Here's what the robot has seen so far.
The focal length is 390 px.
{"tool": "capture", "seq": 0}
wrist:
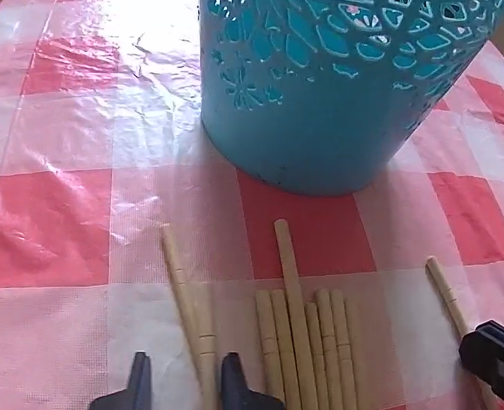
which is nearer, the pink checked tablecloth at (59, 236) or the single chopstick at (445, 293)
I'd say the pink checked tablecloth.
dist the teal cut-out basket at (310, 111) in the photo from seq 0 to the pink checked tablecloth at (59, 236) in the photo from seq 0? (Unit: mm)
Looks like 106 mm.
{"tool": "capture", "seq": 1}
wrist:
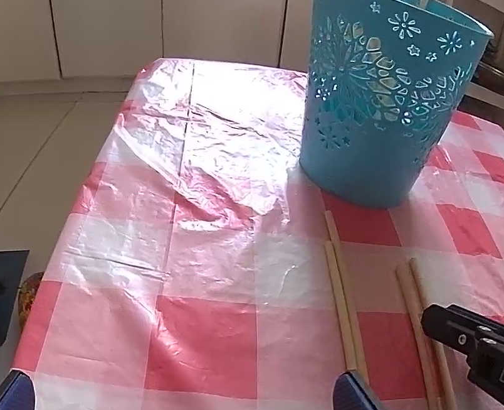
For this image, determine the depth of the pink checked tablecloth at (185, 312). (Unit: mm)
I'd say 199 mm.
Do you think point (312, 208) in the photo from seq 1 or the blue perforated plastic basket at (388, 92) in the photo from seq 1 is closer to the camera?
The blue perforated plastic basket at (388, 92) in the photo from seq 1 sits closer.
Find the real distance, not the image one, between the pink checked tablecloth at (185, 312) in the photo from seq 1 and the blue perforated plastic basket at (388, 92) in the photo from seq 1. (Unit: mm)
My estimate is 180 mm.
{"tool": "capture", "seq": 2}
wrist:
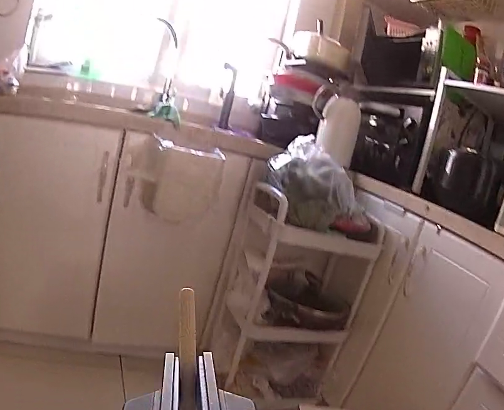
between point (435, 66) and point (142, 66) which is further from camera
That's point (142, 66).
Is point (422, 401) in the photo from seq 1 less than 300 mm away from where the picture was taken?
Yes
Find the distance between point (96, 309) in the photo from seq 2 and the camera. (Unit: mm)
1077 mm or so.
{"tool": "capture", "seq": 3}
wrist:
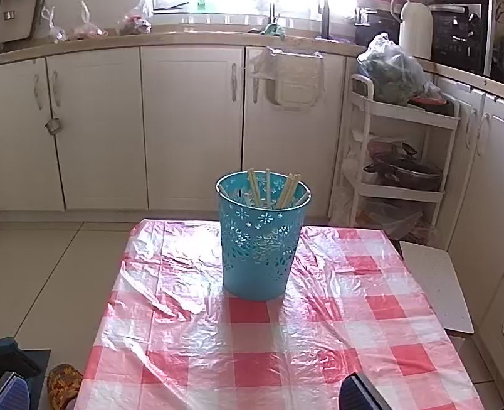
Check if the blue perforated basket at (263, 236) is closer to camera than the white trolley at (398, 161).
Yes
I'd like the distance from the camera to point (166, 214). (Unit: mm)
1577 mm from the camera.
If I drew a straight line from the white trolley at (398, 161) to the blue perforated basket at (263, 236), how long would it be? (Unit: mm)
Just about 990 mm.
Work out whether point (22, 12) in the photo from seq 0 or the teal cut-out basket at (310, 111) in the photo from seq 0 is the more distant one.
Point (22, 12) in the photo from seq 0 is farther.
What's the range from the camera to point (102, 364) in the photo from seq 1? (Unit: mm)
About 166 mm.
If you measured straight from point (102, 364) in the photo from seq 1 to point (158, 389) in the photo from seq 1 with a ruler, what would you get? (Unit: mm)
That's roughly 31 mm.
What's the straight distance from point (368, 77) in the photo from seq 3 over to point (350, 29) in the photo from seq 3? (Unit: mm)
Close to 820 mm.
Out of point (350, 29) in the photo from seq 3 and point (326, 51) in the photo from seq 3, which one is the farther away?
Point (350, 29) in the photo from seq 3 is further.
